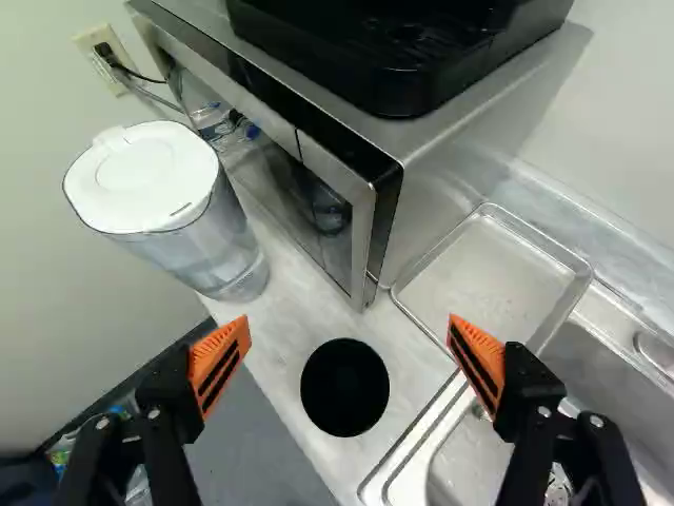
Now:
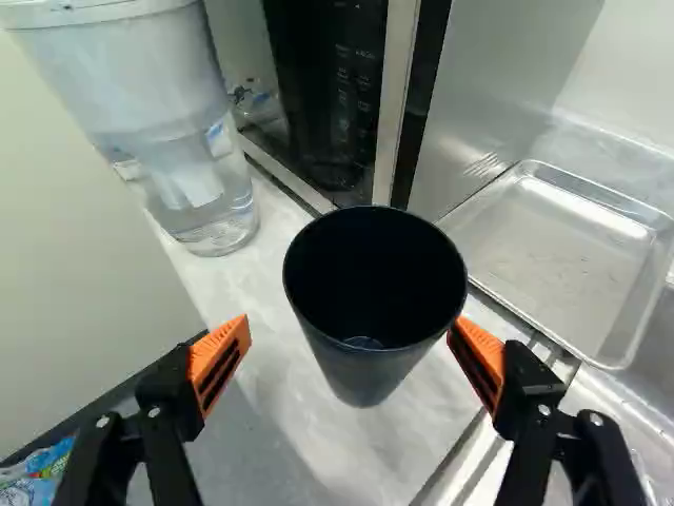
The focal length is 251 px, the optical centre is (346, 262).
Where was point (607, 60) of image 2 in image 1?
[557, 131]
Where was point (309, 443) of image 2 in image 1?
[314, 435]
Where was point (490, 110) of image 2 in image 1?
[437, 217]
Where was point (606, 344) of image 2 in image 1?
hidden
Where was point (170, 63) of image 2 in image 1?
[210, 231]
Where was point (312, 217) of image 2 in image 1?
[308, 261]
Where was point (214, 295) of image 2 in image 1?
hidden
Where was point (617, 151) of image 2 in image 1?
[556, 205]
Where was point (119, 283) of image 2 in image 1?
[141, 284]
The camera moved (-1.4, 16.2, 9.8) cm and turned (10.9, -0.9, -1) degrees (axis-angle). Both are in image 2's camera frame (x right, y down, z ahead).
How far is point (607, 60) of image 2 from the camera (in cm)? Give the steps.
In image 1: (557, 131)
Lens distortion: too large to triangulate
Depth by eye ≈ 34.3 cm
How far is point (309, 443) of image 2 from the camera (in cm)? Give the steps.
In image 1: (314, 435)
Lens distortion: small
Corrected for the turn = (314, 435) rotated by (-10.9, 0.9, 1) degrees = (309, 516)
Disparity in y = 516 − 443 = 73 px
Pixels from centre = 516 − 262 = 254 px
Depth = (focal length × move down − pixels from centre × move ahead) ÷ disparity = (251 × 16.2 − 254 × 9.8) ÷ 73 = (4066.2 − 2489.2) ÷ 73 = 1577 ÷ 73 = 21.6 cm
